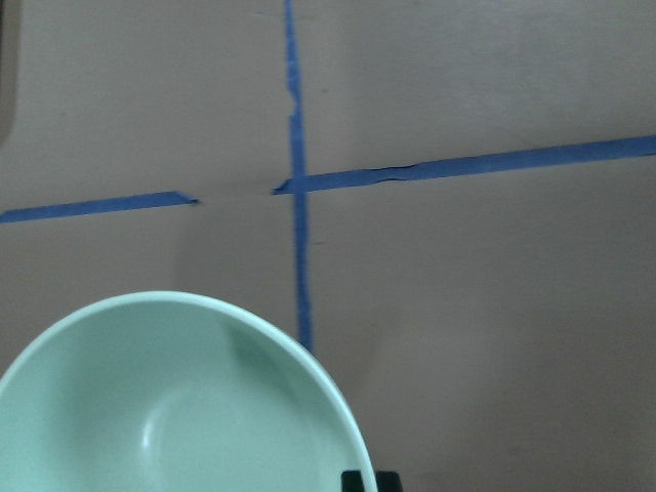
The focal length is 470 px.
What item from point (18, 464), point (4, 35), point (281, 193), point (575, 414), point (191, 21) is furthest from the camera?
point (4, 35)

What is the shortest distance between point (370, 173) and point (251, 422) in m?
0.159

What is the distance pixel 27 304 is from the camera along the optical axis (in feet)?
1.207

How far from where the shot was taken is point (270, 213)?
0.999 ft

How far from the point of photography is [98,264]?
1.138 feet

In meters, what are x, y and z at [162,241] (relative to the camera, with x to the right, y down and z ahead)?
(-0.116, -0.002, 0.330)

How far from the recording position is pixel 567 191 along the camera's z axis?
250mm

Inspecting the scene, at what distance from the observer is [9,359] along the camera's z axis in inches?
14.61

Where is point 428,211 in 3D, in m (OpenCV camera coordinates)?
(0.057, -0.019, 0.272)

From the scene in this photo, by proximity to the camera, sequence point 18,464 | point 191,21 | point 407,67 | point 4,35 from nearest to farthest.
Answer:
point 18,464
point 407,67
point 191,21
point 4,35

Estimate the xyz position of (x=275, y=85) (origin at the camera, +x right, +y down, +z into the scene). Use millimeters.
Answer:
(-35, -104, 309)

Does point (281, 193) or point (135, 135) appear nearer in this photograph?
point (281, 193)

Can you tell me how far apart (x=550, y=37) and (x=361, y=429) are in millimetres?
244

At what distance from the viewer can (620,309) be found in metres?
0.239

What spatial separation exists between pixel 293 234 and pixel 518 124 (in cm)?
14.4

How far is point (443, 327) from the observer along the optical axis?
0.872 ft

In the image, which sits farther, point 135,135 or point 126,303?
point 135,135

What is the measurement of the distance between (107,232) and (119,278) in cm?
3.6

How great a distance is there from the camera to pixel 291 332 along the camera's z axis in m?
0.295

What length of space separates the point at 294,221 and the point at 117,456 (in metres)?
0.160

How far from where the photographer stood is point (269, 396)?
19.0 centimetres

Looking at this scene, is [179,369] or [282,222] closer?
[179,369]

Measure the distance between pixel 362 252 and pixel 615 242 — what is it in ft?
0.437
